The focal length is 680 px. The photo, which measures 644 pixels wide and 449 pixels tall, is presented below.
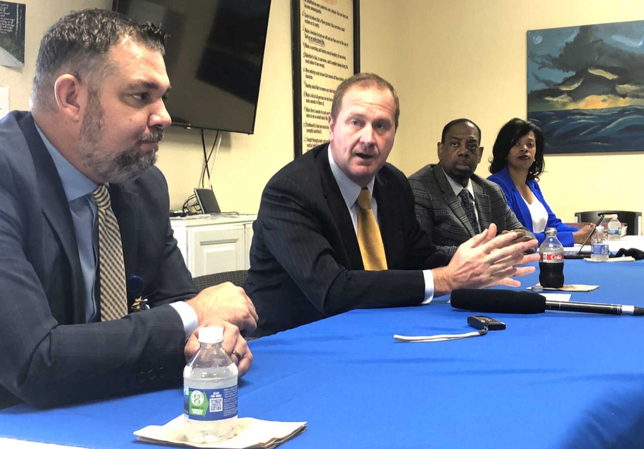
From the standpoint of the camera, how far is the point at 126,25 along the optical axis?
139 centimetres

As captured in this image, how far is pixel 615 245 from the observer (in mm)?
3605

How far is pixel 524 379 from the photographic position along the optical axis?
1094mm

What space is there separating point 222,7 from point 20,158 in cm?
312

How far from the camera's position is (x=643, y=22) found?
5.91 m

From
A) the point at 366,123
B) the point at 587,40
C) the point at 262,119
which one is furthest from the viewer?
the point at 587,40

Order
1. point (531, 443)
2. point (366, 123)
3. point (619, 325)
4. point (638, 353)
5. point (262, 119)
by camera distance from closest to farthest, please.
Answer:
point (531, 443) → point (638, 353) → point (619, 325) → point (366, 123) → point (262, 119)

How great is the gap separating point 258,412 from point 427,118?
6093mm

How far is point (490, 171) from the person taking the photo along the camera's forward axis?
4883mm

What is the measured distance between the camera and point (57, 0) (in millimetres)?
3127

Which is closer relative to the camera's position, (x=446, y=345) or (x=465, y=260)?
(x=446, y=345)

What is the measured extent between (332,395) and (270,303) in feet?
3.68

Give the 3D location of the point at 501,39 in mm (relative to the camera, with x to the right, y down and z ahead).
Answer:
(1692, -1741, 6449)

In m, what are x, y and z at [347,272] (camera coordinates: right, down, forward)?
(0.07, 0.14, 1.92)

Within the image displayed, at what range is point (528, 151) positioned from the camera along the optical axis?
4652mm

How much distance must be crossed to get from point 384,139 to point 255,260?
2.01 ft

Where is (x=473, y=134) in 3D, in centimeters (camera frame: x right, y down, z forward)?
(86, -51, 389)

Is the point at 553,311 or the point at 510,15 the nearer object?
the point at 553,311

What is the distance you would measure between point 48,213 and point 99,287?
0.63 feet

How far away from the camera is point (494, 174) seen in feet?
15.4

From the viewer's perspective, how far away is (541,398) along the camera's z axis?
989mm

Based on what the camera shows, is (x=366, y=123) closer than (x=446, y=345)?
No

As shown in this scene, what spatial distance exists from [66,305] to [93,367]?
0.33m
